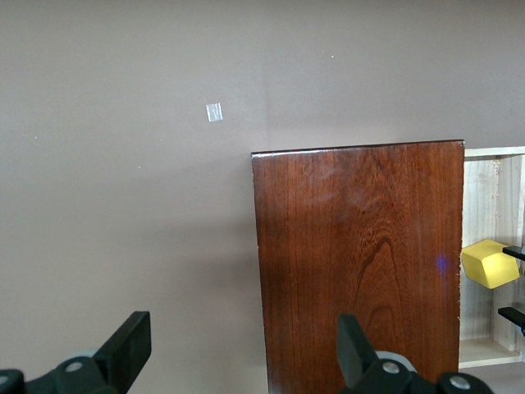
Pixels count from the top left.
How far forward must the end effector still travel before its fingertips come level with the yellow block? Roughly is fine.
28 cm
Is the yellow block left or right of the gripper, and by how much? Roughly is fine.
right 34 cm
